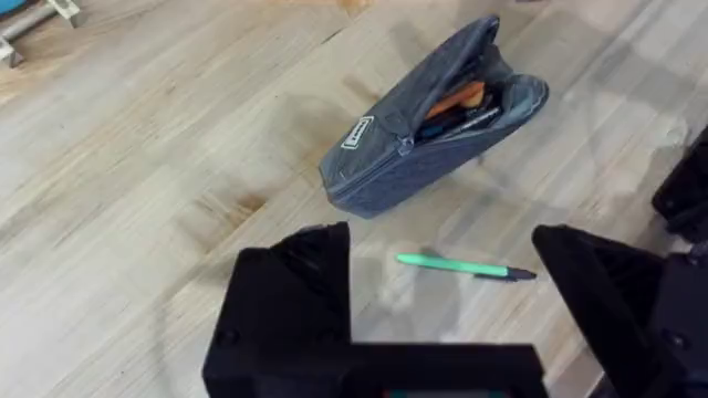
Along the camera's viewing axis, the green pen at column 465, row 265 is 15.8 inches out.
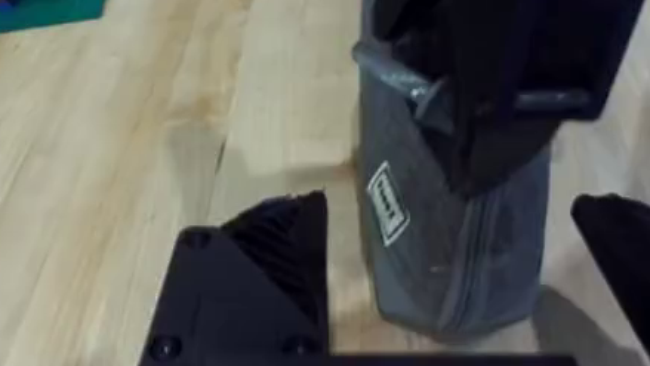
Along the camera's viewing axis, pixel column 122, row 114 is 15.0 inches out.
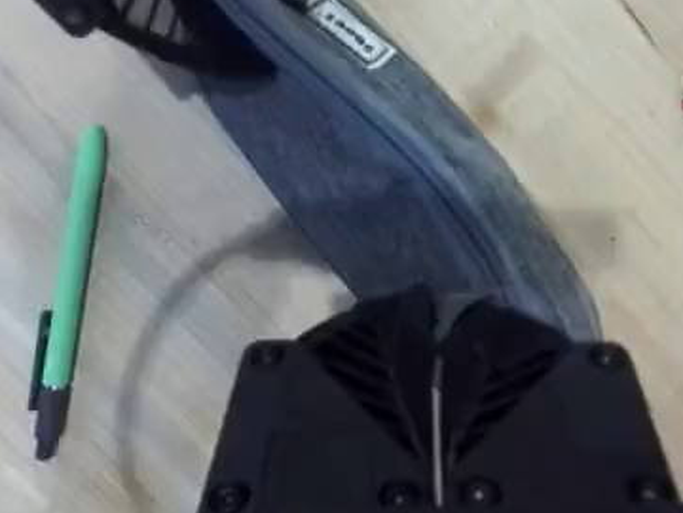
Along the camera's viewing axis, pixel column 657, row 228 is 12.4 inches out.
